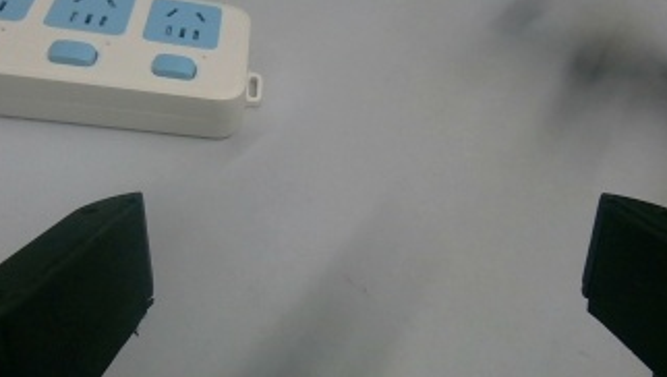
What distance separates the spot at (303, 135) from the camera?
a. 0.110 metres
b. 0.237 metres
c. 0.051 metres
b. 0.237 metres
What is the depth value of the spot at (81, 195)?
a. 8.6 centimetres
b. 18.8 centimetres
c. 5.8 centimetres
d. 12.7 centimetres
b. 18.8 centimetres
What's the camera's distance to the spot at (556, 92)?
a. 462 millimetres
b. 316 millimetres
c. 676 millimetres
b. 316 millimetres
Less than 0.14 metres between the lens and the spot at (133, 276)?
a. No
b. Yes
b. Yes
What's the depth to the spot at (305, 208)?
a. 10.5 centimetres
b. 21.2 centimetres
b. 21.2 centimetres
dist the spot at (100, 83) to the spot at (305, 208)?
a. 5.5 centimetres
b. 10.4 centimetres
b. 10.4 centimetres
